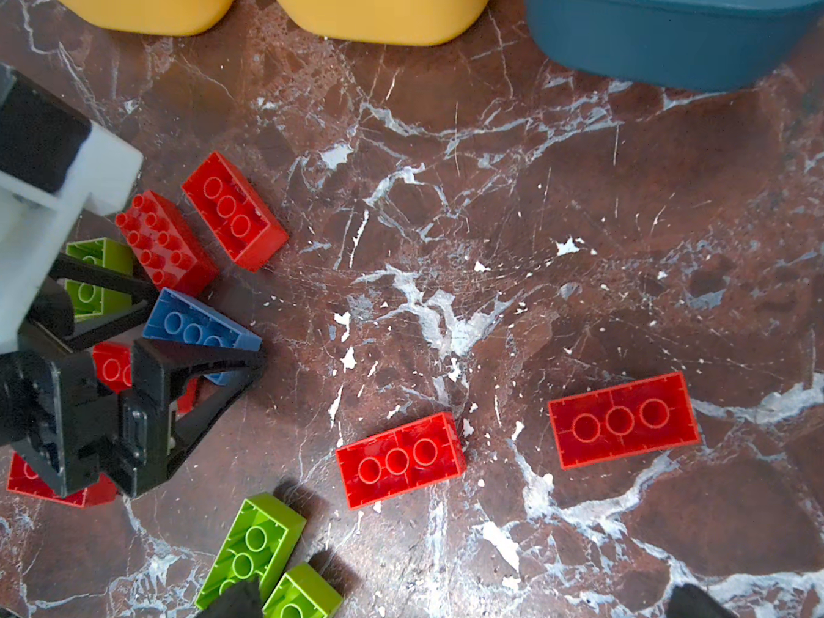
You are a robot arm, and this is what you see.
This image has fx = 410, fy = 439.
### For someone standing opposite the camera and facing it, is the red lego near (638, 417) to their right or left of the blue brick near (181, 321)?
left

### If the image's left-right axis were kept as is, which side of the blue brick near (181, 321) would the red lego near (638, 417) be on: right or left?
right

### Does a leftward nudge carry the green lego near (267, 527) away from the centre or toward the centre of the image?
away from the centre

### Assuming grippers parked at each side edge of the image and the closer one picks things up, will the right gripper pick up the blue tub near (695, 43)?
yes

